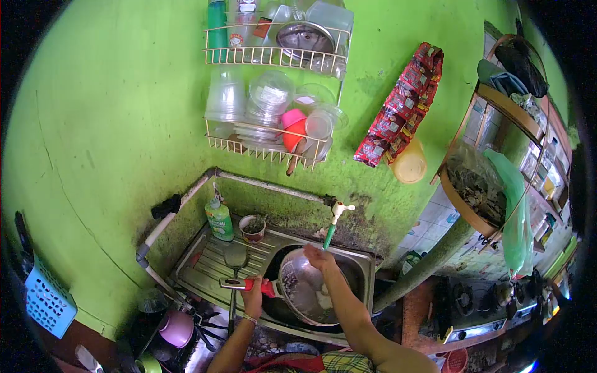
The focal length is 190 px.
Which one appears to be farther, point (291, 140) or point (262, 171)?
point (262, 171)

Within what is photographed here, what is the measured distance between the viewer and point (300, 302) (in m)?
0.640

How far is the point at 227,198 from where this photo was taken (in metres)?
0.810

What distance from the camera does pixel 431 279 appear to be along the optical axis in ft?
2.947

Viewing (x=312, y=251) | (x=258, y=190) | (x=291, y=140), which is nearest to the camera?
(x=291, y=140)

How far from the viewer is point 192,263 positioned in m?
0.639

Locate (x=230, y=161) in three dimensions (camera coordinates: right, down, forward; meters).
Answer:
(-0.232, -0.114, 0.675)

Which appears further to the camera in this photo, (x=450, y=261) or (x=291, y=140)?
(x=450, y=261)

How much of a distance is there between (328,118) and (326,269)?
1.356ft

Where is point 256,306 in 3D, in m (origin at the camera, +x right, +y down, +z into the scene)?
(-0.094, 0.294, 0.420)

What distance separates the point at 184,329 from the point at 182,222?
1.253 ft

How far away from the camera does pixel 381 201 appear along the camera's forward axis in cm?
58.7

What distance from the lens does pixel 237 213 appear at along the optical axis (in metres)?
0.882

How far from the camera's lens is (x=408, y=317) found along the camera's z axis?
0.681 metres

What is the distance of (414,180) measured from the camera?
41.9 cm

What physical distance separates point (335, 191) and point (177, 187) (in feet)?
1.719

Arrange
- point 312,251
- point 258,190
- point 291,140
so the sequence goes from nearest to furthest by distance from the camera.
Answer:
point 291,140 < point 312,251 < point 258,190

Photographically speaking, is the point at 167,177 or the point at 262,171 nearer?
the point at 167,177

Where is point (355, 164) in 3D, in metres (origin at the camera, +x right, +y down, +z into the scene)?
(0.183, -0.081, 0.541)

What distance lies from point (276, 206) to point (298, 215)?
0.091 meters

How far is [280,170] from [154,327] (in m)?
0.678

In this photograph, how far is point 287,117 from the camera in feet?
1.465

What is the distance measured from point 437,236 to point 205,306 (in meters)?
1.242
